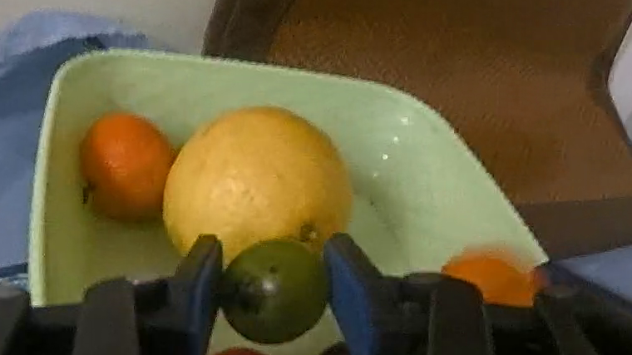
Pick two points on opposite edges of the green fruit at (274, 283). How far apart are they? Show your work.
Actual size: about 2.4 cm
Edges: (274, 240), (274, 344)
Size in pixels = 344 - 240 = 104 px
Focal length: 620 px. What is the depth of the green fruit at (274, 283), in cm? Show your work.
Distance = focal length * actual size / size in pixels = 620 * 2.4 / 104 = 14.3 cm
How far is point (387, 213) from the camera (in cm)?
28.1
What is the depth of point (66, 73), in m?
0.221
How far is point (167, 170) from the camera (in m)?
0.220
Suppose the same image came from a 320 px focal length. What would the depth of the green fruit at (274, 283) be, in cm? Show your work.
Distance = focal length * actual size / size in pixels = 320 * 2.4 / 104 = 7.4 cm
